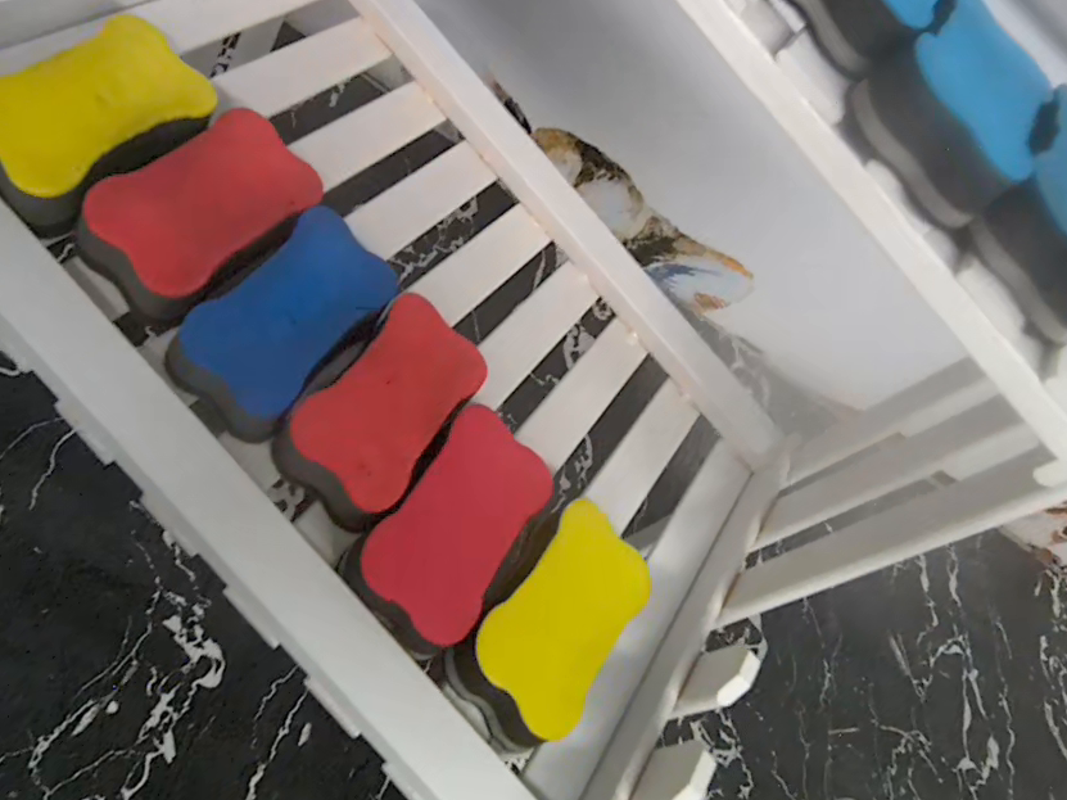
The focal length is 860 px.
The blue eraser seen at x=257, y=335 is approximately 31 mm in width.
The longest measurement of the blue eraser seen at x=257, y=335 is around 66 mm.
